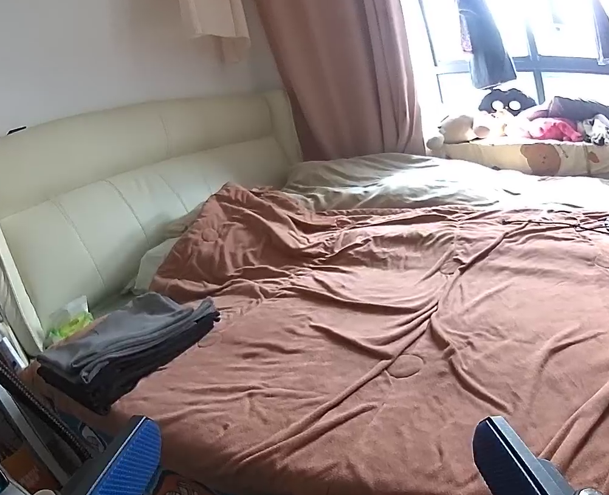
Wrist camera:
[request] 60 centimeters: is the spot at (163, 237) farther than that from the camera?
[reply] Yes.
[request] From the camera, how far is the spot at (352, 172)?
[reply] 154.0 centimeters.
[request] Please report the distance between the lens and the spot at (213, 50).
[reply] 169.6 centimeters.
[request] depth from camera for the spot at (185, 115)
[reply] 158.2 centimeters.
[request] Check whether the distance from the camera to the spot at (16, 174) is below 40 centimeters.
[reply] No.
